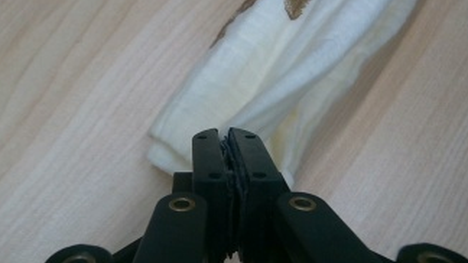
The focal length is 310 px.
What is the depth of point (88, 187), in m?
0.144
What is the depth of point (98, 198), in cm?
14.2
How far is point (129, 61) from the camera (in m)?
0.165
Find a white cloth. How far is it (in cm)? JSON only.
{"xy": [272, 77], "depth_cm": 15.4}
